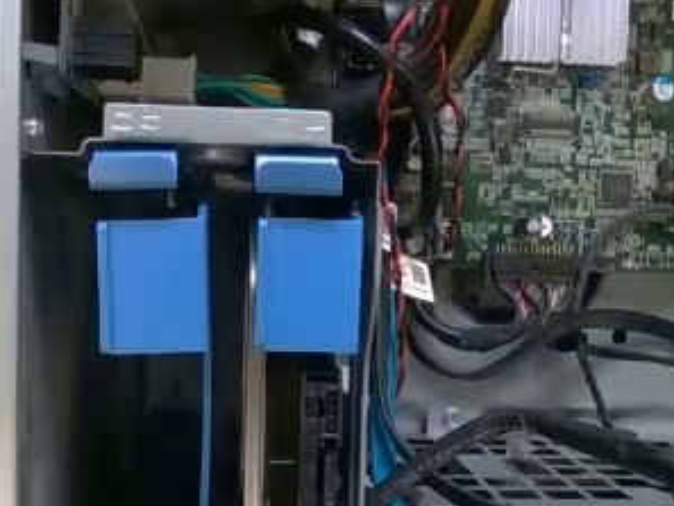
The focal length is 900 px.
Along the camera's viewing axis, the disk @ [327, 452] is 7 inches out.
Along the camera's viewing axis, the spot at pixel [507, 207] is 13 inches out.
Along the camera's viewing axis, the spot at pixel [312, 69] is 11 inches out.
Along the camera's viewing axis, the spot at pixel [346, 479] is 7 inches out.
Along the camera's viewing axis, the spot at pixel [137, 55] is 8 inches out.
